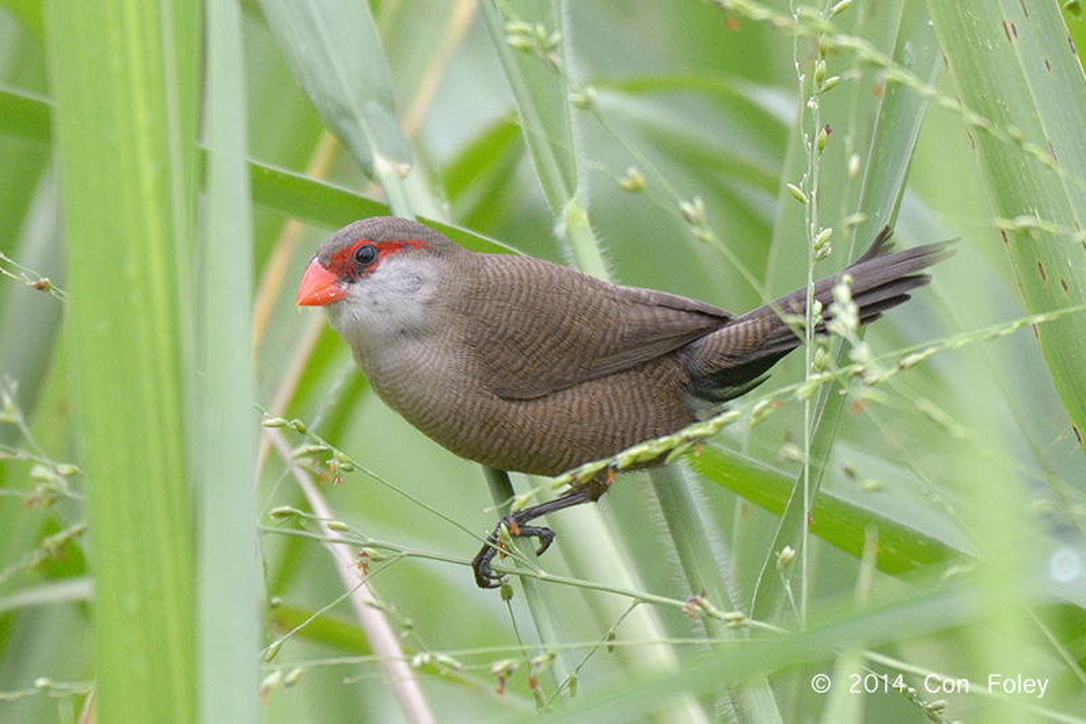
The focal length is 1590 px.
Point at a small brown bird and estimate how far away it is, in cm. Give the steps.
Position in the image: (553, 348)
Opposite edges: (297, 299), (922, 283)
Apparent size = √((922 - 297)² + (299 - 283)²) = 625 px
True size ≈ 9.9 cm
Depth = focal length · true size / apparent size = 1590 · 9.9 / 625 = 25.2 cm
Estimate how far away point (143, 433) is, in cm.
15.4
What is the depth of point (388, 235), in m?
0.246
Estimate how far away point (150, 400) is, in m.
0.154
